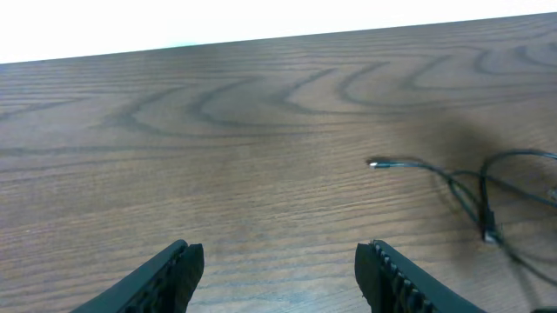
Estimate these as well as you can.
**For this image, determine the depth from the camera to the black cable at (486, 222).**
Maybe 36.8 centimetres.

